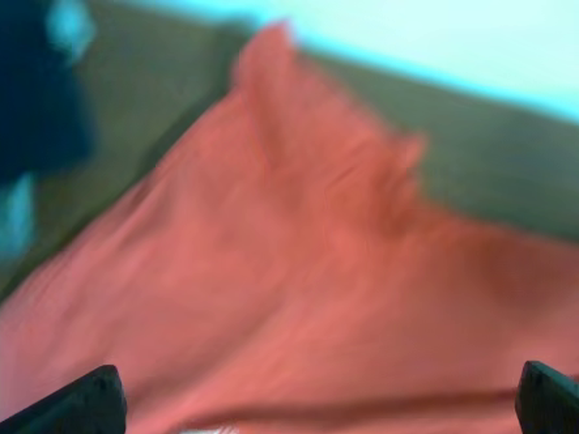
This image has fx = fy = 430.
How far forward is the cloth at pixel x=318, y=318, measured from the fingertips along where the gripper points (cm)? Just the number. 18.9
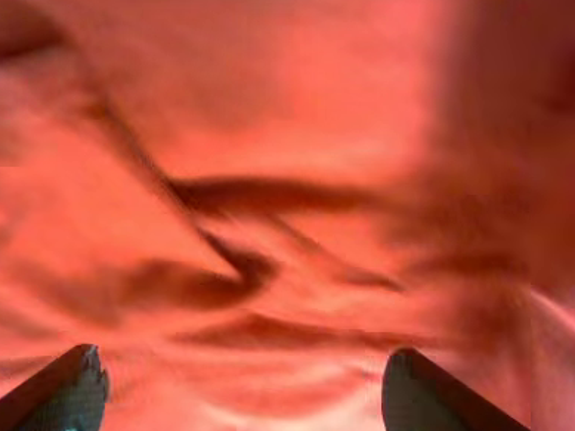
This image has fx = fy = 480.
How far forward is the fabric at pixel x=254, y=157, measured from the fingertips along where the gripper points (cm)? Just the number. 5.2
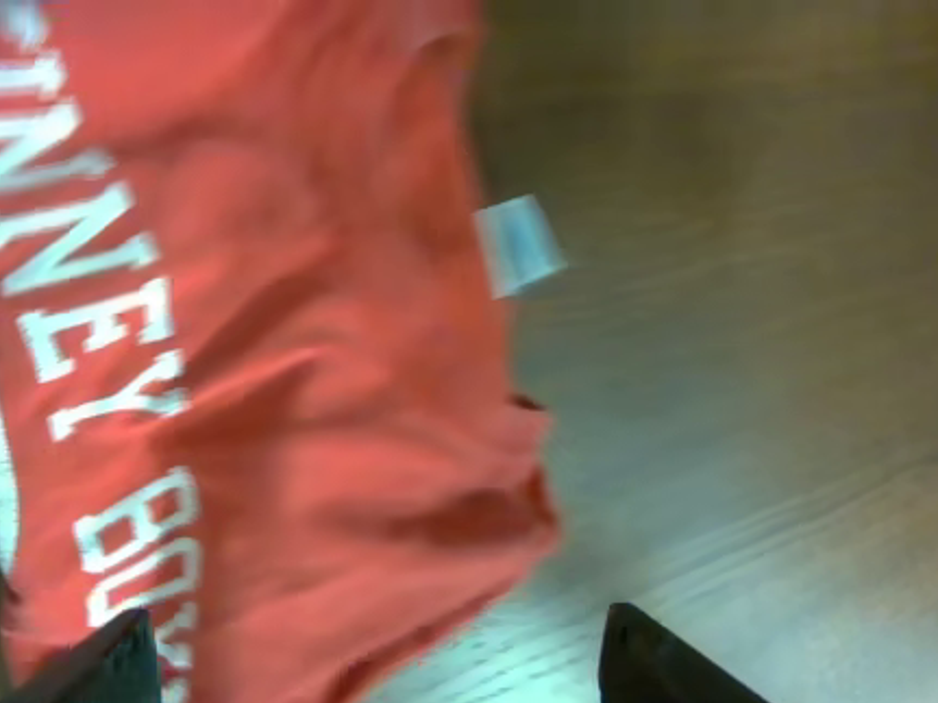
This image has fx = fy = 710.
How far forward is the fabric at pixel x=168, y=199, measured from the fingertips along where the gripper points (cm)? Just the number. 14.2
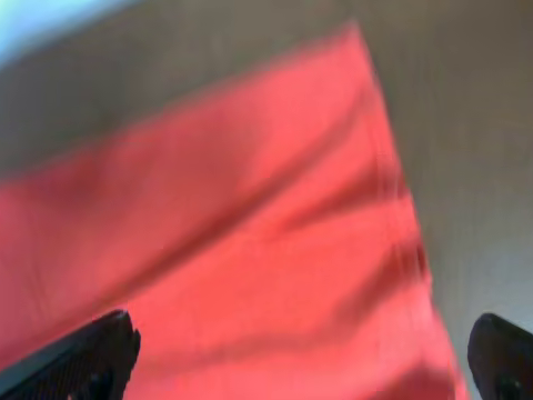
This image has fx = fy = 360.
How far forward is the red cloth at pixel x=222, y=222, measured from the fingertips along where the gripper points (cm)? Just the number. 18.2
